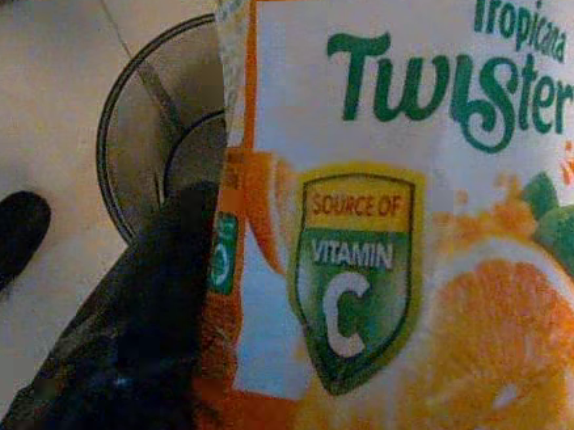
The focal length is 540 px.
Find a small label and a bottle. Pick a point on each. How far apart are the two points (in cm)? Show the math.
Small label: pixel (355, 294), depth ≈ 5.9 cm
Bottle: pixel (396, 319), depth ≈ 5.8 cm
Gap in the image plane ≈ 0.5 cm
Depth gap = 5.9 - 5.8 = 0.1 cm
Total distance = √(gap in the image plane² + depth gap²) = √(0.5² + 0.1²) = 0.5 cm
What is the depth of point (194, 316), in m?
0.066
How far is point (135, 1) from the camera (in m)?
0.686
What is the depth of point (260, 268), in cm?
6.3
